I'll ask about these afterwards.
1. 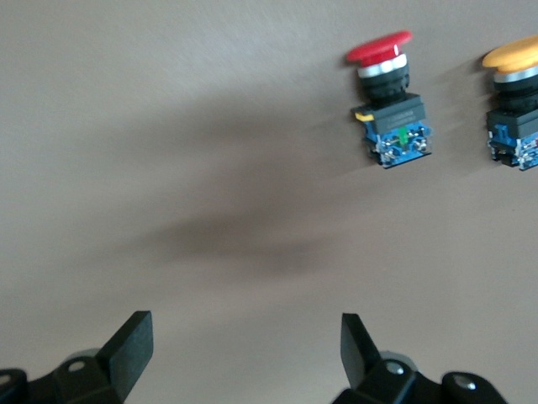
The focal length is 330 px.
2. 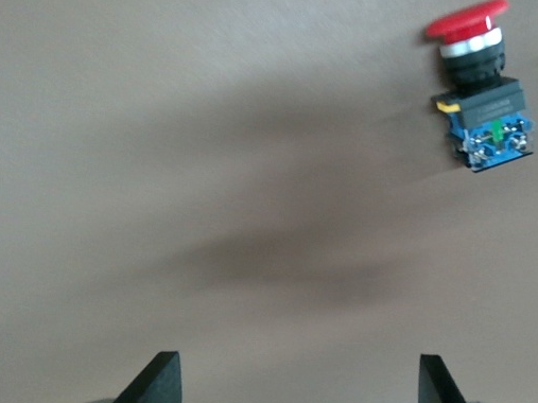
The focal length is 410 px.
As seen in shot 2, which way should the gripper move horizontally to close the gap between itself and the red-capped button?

right

